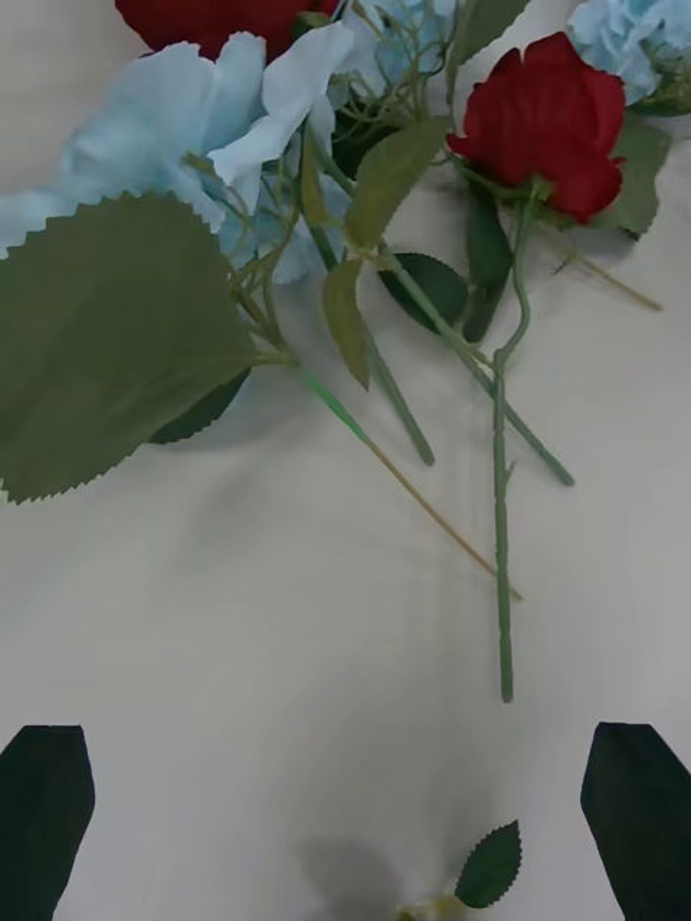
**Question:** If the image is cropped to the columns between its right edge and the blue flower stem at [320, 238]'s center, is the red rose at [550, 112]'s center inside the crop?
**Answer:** yes

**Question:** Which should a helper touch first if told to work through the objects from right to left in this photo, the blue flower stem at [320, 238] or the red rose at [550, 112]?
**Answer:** the red rose

